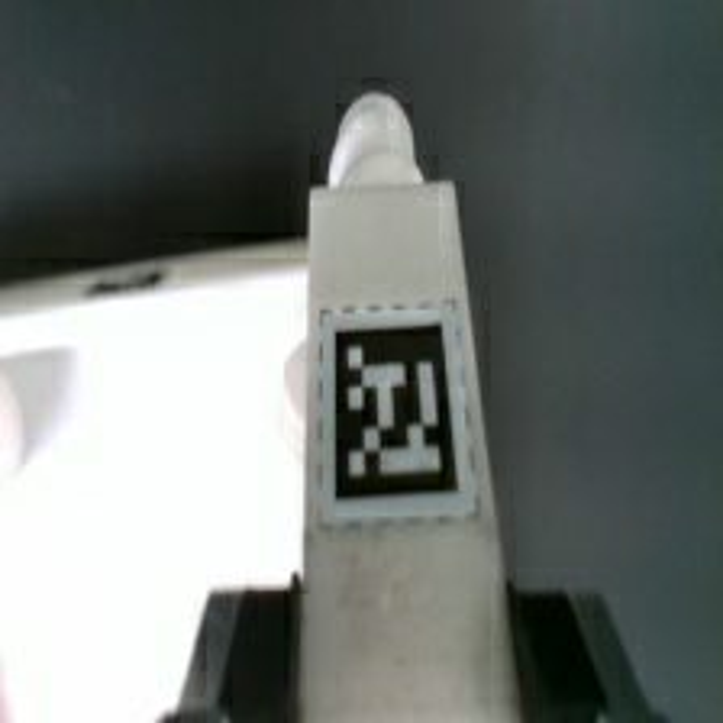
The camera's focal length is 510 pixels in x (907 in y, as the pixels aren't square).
The depth of the surface at x=663, y=476 exceeds that of the surface at x=305, y=95 by 4.2 cm.
Looking through the camera, the surface at x=424, y=75 is about 17.9 cm away.
Seen from the camera, the surface at x=259, y=537 lies at a depth of 19.1 cm.
From the lens, the surface at x=20, y=547 is about 17.7 cm away.
